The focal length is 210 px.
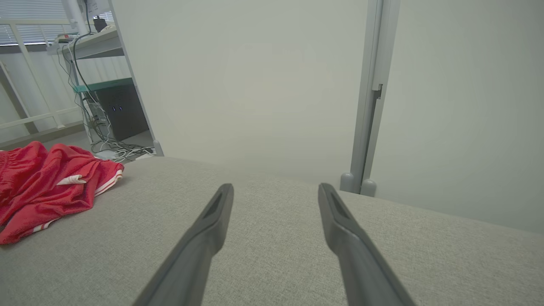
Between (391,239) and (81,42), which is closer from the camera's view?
(391,239)

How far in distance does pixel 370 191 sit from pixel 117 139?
2.095 meters

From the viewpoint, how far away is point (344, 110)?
22.92 inches

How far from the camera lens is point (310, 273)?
21.4 cm

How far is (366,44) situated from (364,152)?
28.0 cm

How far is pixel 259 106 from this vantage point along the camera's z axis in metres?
0.709

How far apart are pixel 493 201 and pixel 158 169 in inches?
31.55

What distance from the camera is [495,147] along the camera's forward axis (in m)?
0.437

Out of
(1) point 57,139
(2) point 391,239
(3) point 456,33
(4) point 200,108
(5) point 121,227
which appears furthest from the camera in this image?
(1) point 57,139

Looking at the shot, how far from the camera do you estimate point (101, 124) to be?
1.801 meters

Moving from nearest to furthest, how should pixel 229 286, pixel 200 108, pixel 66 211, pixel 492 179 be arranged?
pixel 229 286, pixel 66 211, pixel 492 179, pixel 200 108

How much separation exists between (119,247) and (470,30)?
69.3 cm

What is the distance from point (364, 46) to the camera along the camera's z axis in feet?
1.619

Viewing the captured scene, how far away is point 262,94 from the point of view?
2.253ft

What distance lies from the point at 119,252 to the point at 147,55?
35.11 inches

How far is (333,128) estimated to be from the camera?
622mm

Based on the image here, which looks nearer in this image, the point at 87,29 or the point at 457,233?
the point at 457,233

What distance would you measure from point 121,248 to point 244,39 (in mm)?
628

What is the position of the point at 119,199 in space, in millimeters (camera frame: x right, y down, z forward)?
(-271, 52, 369)

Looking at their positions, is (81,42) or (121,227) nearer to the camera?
(121,227)

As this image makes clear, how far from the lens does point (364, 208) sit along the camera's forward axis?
31.7 cm

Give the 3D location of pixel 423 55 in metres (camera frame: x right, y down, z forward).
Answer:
(0.323, -0.244, 0.435)

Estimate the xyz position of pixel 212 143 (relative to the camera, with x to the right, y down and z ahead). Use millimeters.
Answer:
(-256, -114, 907)
